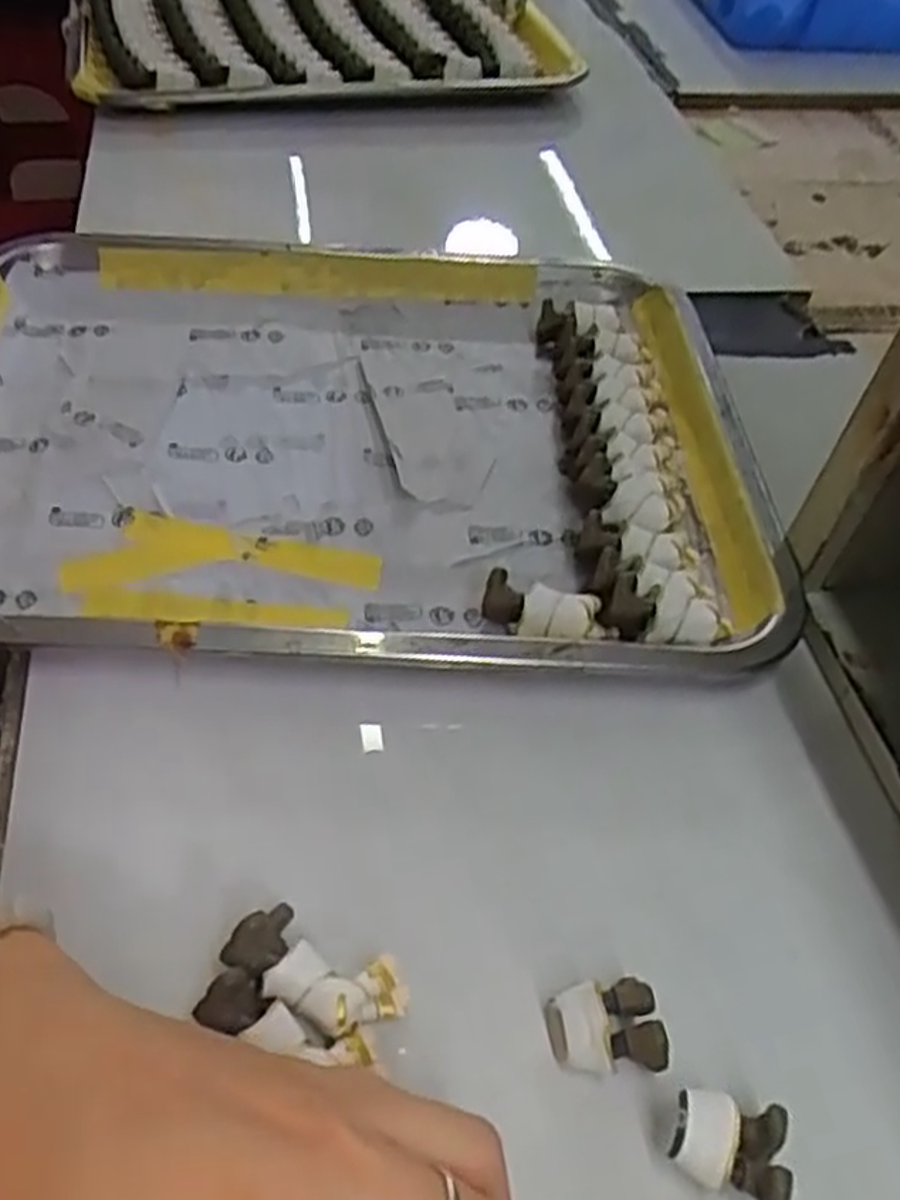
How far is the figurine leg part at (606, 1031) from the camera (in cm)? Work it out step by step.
Endpoints: (545, 1024), (664, 1024)
Real size ≈ 3.2 cm
Size in pixels = 664 − 545 = 119 px
Focal length ≈ 980 px
Distance from the camera = focal length × real size / size in pixels = 980 × 3.2 / 119 = 26.4 cm
